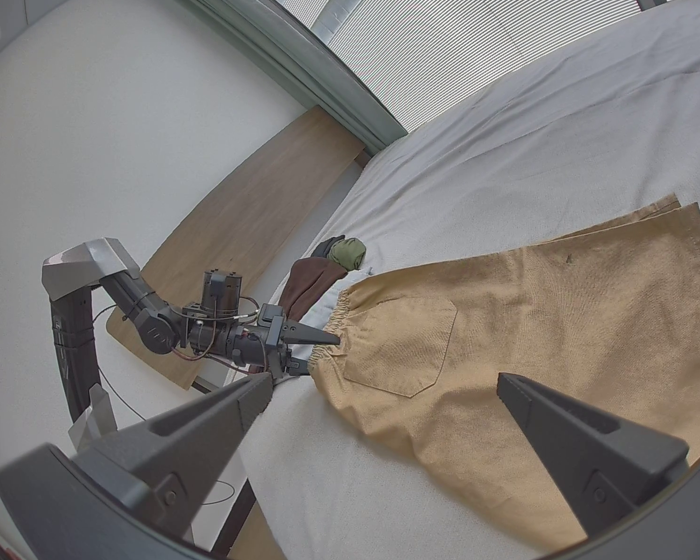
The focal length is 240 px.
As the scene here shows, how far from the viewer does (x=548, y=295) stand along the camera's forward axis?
0.175 meters

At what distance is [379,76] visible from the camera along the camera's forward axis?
1.028 metres

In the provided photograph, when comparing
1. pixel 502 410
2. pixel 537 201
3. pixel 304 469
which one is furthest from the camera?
pixel 304 469

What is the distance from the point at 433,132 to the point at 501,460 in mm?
1007

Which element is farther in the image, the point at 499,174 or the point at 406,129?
the point at 406,129

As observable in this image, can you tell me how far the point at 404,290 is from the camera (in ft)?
1.092

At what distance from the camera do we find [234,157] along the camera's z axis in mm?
1045

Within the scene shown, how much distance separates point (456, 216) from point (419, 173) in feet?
0.956

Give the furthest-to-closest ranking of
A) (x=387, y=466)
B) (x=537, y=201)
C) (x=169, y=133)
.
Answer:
(x=169, y=133) > (x=537, y=201) > (x=387, y=466)

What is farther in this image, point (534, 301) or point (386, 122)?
point (386, 122)

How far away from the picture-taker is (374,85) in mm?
1085

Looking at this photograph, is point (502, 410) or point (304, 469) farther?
point (304, 469)

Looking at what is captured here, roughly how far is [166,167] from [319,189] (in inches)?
28.64

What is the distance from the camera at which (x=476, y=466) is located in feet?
0.458

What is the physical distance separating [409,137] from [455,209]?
870 millimetres

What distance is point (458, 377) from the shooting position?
197 mm

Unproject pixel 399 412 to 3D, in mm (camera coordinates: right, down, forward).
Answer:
(45, 129, 222)

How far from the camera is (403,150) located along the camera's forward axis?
949mm

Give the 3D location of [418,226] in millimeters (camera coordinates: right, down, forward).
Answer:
(135, -105, 462)

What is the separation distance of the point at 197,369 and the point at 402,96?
157.6cm

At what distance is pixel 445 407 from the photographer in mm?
185

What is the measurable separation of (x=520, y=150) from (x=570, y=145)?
0.098 metres

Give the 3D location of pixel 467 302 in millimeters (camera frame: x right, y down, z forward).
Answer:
(123, 26, 241)
